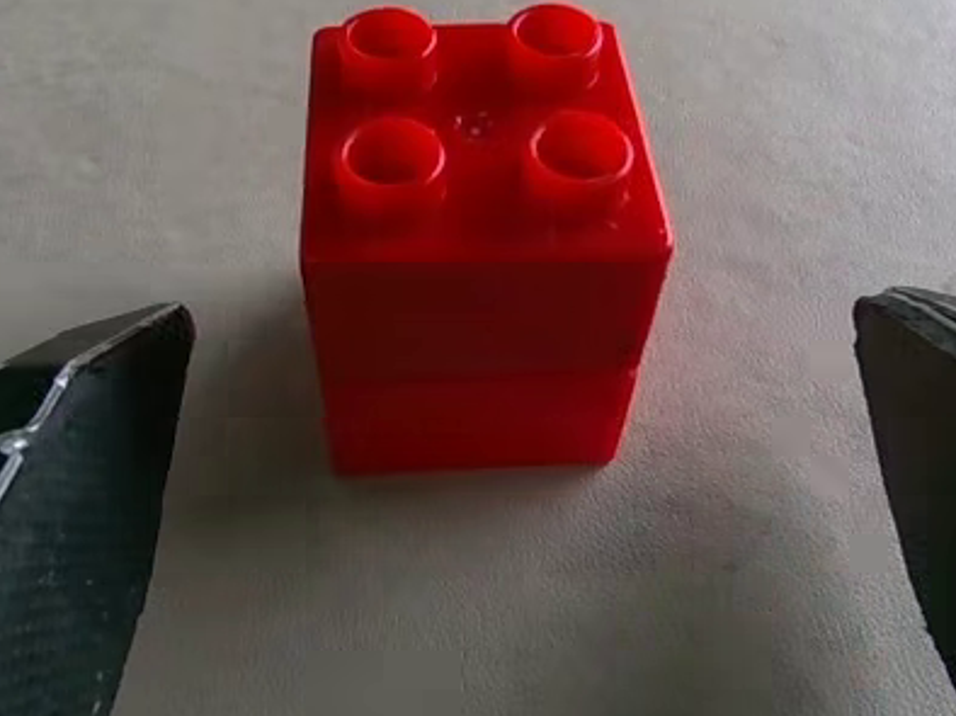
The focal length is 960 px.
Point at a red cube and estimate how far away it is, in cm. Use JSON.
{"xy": [484, 231], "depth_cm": 8.4}
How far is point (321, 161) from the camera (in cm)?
8.9
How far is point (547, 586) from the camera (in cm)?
9.6
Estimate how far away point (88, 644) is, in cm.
7.2
